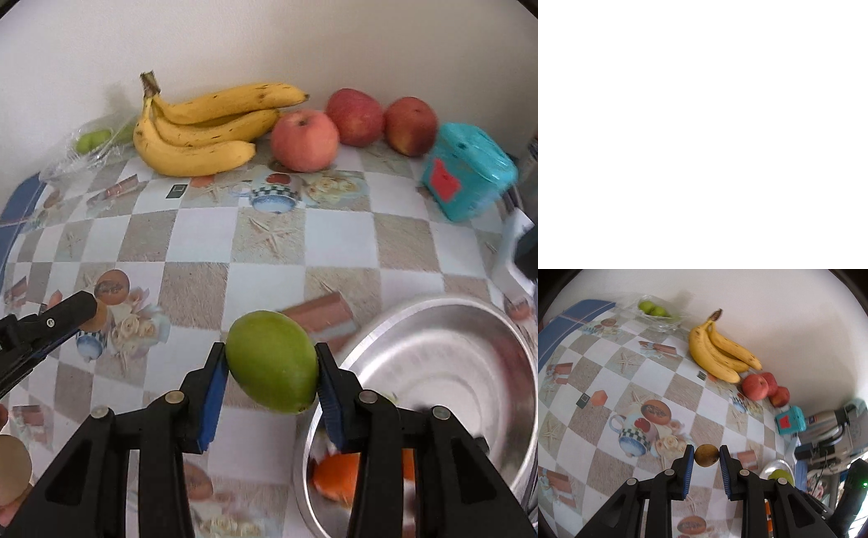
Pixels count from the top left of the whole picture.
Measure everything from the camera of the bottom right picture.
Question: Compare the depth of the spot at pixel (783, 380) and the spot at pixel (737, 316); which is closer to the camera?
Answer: spot at pixel (737, 316)

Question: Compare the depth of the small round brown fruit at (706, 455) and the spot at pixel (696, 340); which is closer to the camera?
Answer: small round brown fruit at (706, 455)

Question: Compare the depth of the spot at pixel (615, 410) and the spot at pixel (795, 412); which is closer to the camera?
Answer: spot at pixel (615, 410)

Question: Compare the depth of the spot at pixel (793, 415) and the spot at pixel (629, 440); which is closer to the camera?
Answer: spot at pixel (629, 440)

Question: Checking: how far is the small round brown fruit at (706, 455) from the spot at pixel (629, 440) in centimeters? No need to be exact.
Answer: 12

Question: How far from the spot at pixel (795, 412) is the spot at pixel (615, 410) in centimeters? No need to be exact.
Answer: 45

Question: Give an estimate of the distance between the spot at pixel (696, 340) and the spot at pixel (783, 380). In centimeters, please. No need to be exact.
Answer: 37

